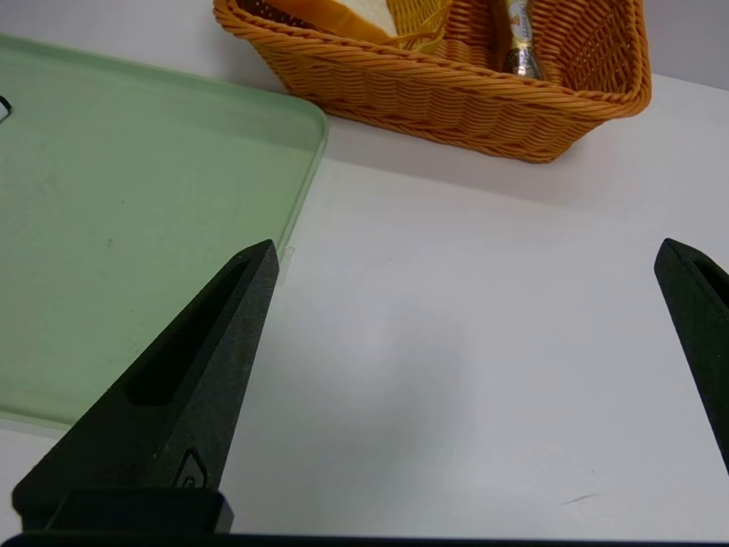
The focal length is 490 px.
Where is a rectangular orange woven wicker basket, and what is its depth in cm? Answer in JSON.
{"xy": [437, 97], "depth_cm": 34.0}
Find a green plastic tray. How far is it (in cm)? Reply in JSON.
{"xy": [143, 168], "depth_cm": 34.1}
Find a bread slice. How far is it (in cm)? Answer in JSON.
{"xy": [366, 23], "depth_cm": 33.0}
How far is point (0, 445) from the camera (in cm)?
24.1
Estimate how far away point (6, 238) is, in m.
0.30
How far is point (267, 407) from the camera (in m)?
0.27
